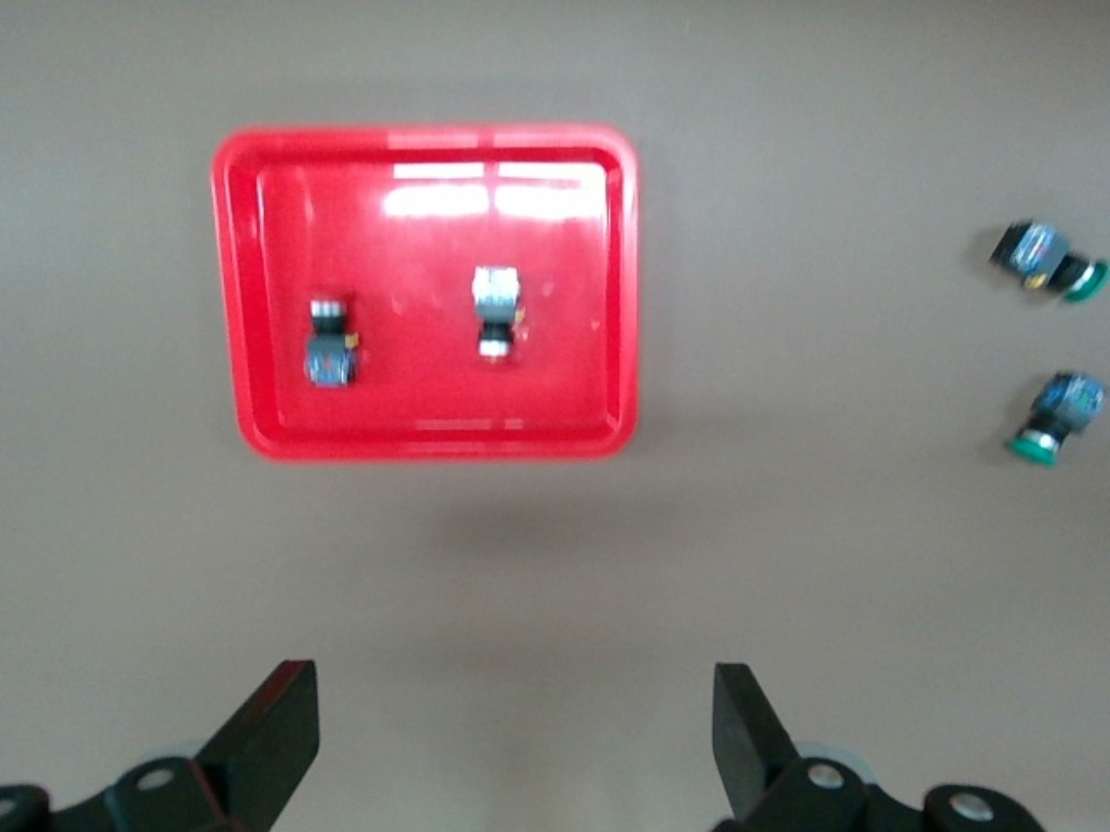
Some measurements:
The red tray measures three hundred twenty-nine millimetres across.
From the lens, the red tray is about five hundred fifty-one millimetres away.
